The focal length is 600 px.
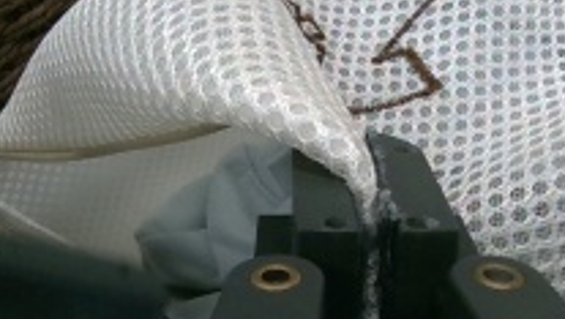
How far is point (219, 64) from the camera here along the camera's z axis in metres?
0.105

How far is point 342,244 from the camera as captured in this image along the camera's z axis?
79 mm

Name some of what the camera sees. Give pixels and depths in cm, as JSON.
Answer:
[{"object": "small brown line drawing", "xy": [356, 9], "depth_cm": 16.4}]

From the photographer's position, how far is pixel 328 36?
16.1 cm

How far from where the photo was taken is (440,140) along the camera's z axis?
0.456ft

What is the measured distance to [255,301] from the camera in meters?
0.066

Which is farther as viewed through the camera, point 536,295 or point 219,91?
point 219,91

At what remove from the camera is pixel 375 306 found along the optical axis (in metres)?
0.088

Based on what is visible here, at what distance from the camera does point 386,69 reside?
0.514 feet

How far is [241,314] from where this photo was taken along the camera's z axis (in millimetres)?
64

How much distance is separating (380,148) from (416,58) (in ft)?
0.194

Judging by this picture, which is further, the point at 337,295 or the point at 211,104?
the point at 211,104

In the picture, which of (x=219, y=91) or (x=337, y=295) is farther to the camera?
(x=219, y=91)

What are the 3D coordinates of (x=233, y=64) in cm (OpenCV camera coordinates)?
(-0.8, -1.7, 10.4)

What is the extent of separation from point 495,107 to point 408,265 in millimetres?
80

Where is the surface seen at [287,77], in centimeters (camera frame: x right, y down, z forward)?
(0.1, -1.4, 10.4)
